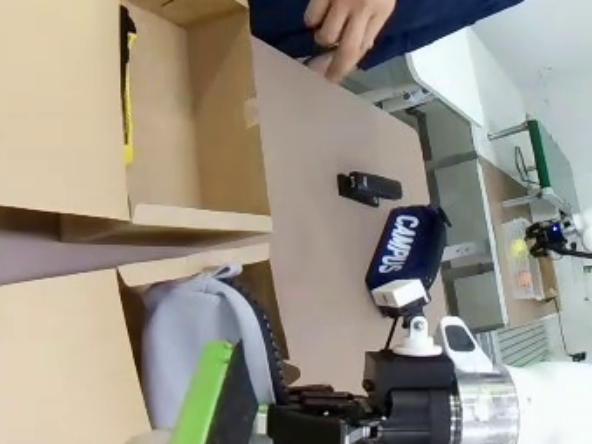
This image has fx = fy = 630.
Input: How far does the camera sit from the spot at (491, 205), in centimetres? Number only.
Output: 191.1
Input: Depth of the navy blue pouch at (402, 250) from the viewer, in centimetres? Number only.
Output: 99.3
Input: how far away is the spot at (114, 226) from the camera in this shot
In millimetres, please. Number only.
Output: 467
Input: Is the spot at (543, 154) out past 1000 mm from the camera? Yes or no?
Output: Yes.
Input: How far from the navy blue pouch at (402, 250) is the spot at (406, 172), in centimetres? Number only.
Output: 20.0
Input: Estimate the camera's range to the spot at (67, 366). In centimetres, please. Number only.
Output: 36.9
